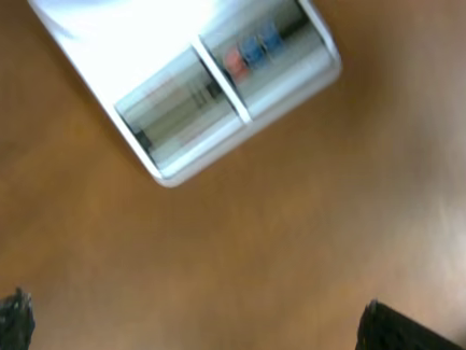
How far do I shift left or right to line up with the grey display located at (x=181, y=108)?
0.014 m to the left
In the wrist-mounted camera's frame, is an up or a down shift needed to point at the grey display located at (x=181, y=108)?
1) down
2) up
2)
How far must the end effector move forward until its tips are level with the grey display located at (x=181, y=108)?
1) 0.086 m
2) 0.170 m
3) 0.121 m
2)
